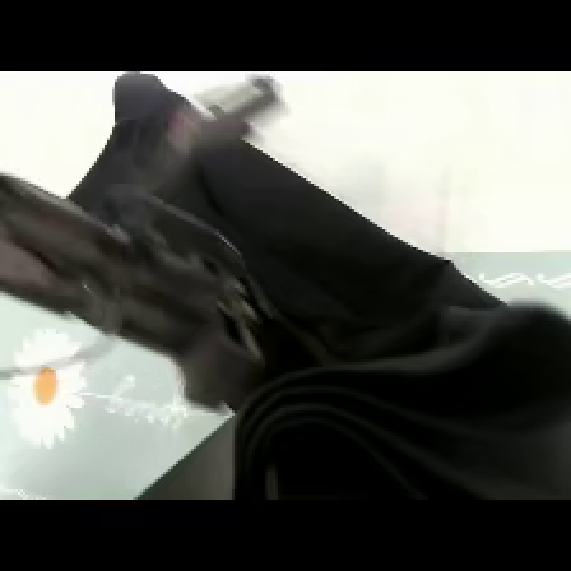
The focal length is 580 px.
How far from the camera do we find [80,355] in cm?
60.9

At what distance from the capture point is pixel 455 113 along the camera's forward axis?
417mm

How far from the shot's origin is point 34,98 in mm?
692

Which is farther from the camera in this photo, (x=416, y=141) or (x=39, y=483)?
(x=39, y=483)

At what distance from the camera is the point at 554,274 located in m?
0.369

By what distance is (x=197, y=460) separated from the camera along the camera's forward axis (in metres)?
0.152

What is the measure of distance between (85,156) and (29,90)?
144mm

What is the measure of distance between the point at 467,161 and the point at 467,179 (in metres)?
0.013

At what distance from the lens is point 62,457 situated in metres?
0.605

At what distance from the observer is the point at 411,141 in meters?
0.432

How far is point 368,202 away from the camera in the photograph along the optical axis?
44.4 cm

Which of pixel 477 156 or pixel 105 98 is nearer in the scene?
pixel 477 156

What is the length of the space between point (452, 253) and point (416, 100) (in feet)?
0.396

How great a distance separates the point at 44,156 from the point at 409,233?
0.449 m

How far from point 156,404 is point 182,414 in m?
0.032

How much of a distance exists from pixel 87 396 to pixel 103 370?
0.107 feet

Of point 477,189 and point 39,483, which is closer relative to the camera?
point 477,189

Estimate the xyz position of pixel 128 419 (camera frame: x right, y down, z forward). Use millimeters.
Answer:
(-114, 98, 561)

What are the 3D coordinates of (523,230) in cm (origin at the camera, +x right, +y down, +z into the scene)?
(18.0, -5.6, 38.2)

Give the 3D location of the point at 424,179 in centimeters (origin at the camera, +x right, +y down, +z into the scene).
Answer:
(12.8, -10.0, 42.3)

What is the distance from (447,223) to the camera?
1.343 feet
